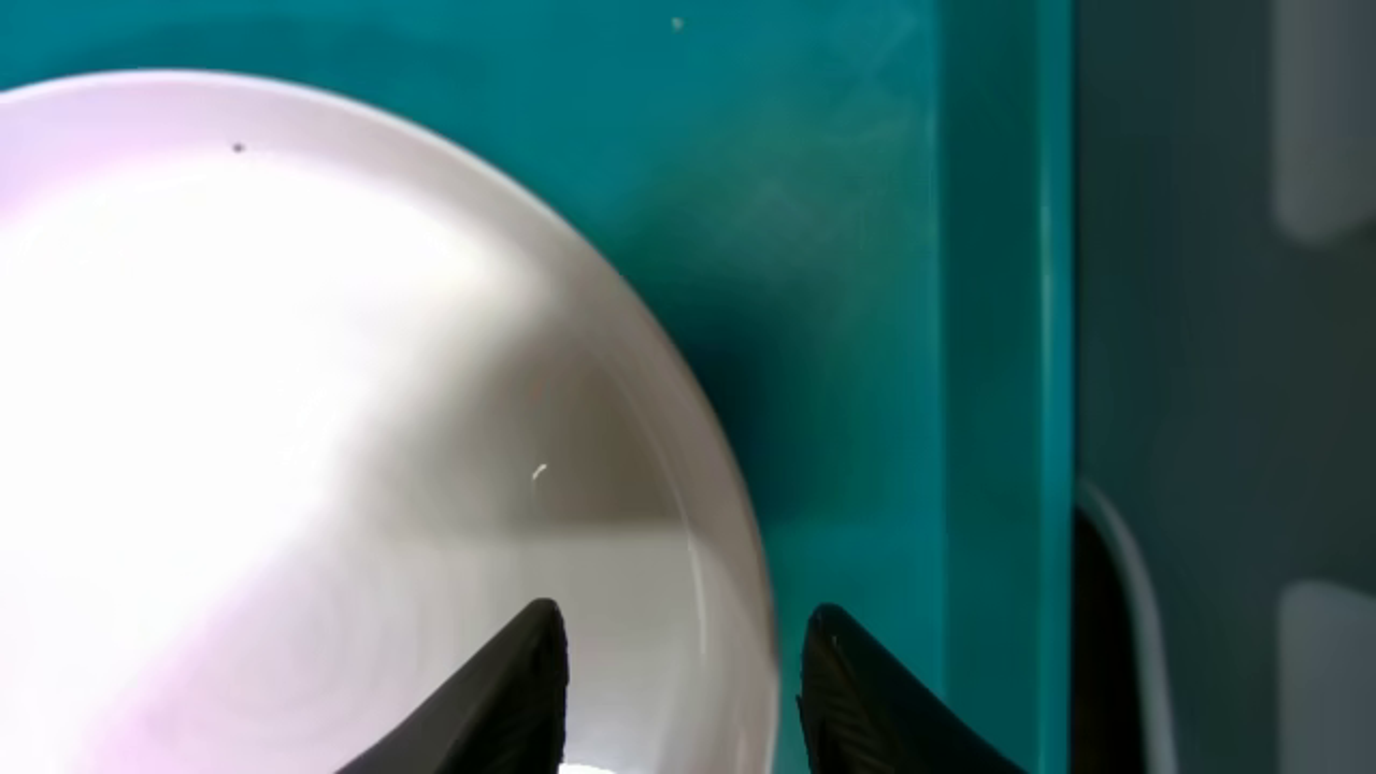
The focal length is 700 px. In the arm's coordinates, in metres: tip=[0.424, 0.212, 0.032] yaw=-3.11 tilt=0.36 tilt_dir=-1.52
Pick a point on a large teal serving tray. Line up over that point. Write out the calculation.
Large teal serving tray: pixel (800, 151)
Spot straight below the gripper: (683, 565)
Offset right in the picture: about 0.020 m
Offset up in the picture: about 0.074 m
Picture right, in the arm's axes = (cos(yaw), sin(yaw)) = (cos(-3.11), sin(-3.11)) = (-1.000, -0.032)
Picture up, in the arm's axes = (-sin(yaw), cos(yaw)) = (0.032, -1.000)
Move = offset right * picture right + offset up * picture up = 0.020 * (-1.000, -0.032) + 0.074 * (0.032, -1.000) = (-0.018, -0.075) m
Goal = tip + move = (0.424, 0.212) + (-0.018, -0.075) = (0.406, 0.137) m
Length of the move = sqrt((-0.018)^2 + (-0.075)^2) = 0.077 m
Lined up before the move (within 0.02 m)? 0.077 >= 0.02, so no
